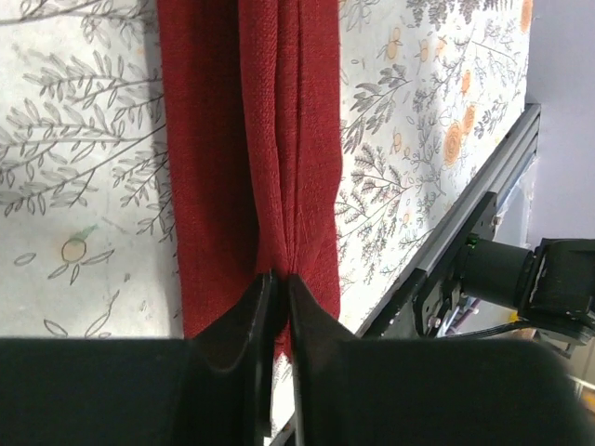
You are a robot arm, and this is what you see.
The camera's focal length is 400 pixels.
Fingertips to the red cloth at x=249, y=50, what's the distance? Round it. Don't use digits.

eight centimetres

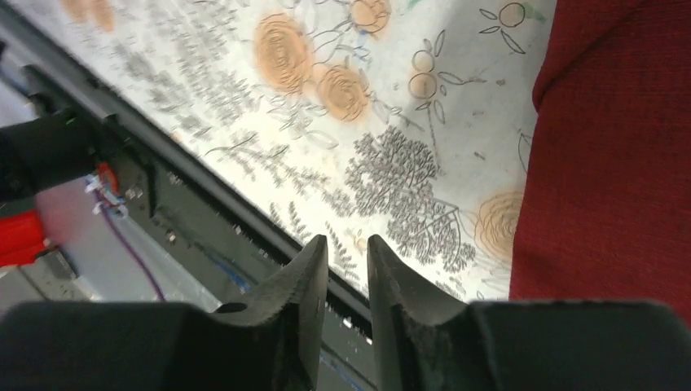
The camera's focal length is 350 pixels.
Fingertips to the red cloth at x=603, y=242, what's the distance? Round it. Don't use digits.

nine centimetres

